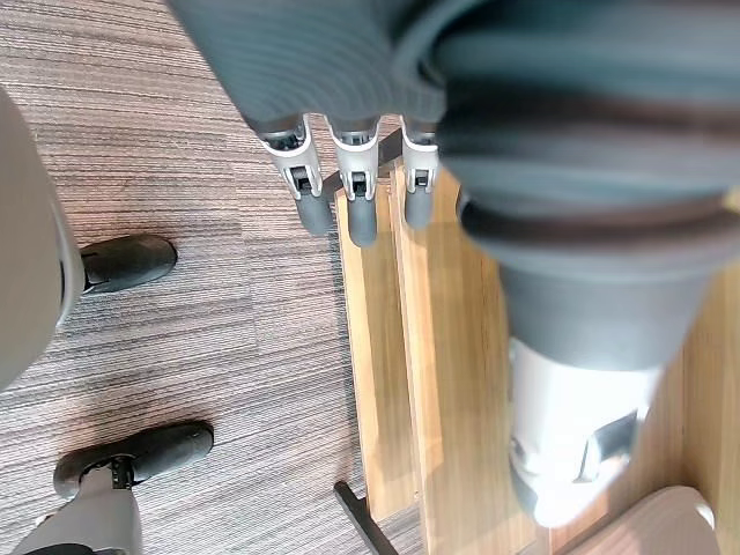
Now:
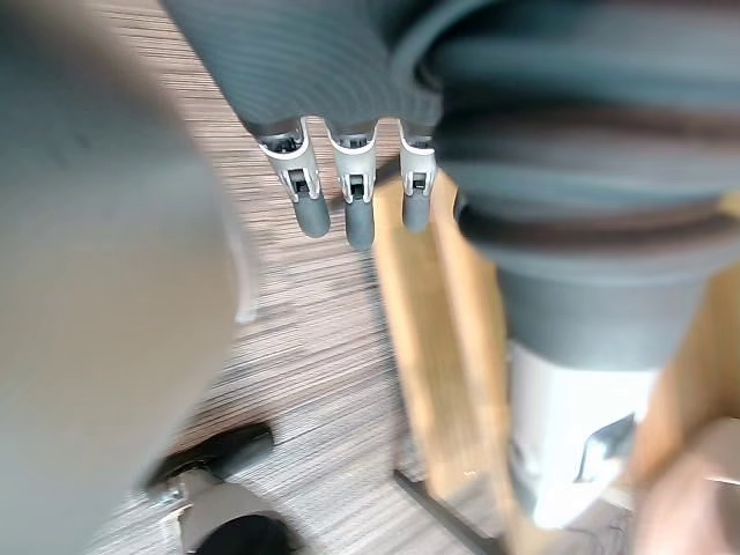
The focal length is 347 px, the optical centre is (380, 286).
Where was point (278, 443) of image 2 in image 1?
[217, 443]
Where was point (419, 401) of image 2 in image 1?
[369, 417]
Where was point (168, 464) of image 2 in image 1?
[94, 454]
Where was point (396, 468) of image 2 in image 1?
[338, 482]
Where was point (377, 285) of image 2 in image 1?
[343, 289]
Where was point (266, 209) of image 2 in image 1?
[235, 198]
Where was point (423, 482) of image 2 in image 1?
[365, 500]
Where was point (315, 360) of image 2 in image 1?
[269, 360]
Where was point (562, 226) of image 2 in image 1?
on the gripper
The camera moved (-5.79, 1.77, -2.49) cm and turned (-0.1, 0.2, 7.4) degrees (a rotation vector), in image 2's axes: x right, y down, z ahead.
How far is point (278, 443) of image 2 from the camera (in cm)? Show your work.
Same point in image 1: (217, 443)
Lens distortion: small
Without the rotation = (217, 443) rotated by (0.1, -0.2, -7.4) degrees = (237, 462)
Parallax in x = 237 - 278 = -41 px
Pixels from centre = 237 - 380 = -143 px
Depth = (focal length * move right - pixels from centre * move ahead) / parallax = (347 * (-5.79) - (-143) * (-2.49)) / (-41) = (-2009.13 - 356.07) / (-41) = -2365.2 / (-41) = 57.7 cm
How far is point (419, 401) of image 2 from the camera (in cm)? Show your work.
Same point in image 1: (369, 417)
Lens distortion: small
Without the rotation = (369, 417) rotated by (0.1, -0.2, -7.4) degrees = (385, 417)
Parallax in x = 385 - 419 = -34 px
Pixels from centre = 385 - 380 = 5 px
Depth = (focal length * move right - pixels from centre * move ahead) / parallax = (347 * (-5.79) - 5 * (-2.49)) / (-34) = (-2009.13 - (-12.45)) / (-34) = -1996.68 / (-34) = 58.7 cm
